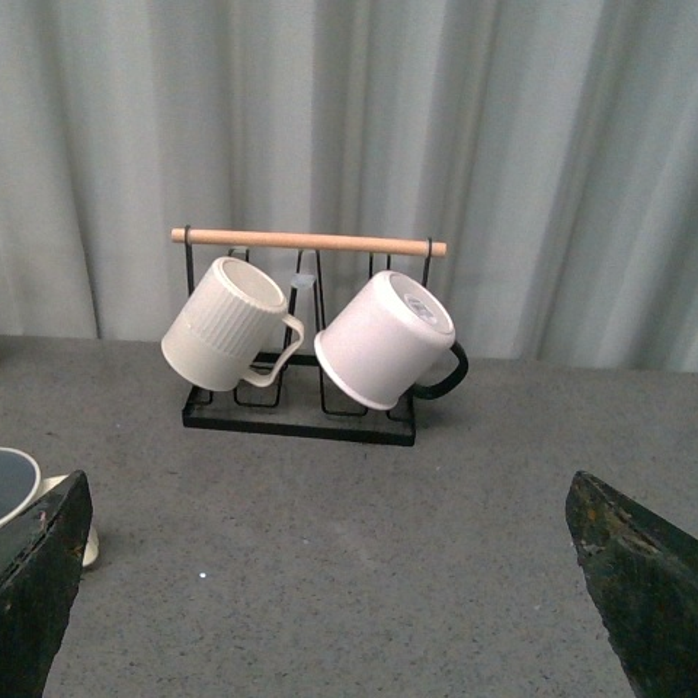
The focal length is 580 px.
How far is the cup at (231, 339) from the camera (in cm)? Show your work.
Physical size ≈ 11.3 cm
Edge pixels: (201, 386), (271, 280)
Apparent size = sqrt((271 - 201)^2 + (386 - 280)^2) = 127 px
Distance from the camera = focal length * physical size / apparent size = 580 * 11.3 / 127 = 51.6 cm
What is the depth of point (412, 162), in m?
0.595
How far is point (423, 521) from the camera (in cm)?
46.3
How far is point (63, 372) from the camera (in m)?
0.651
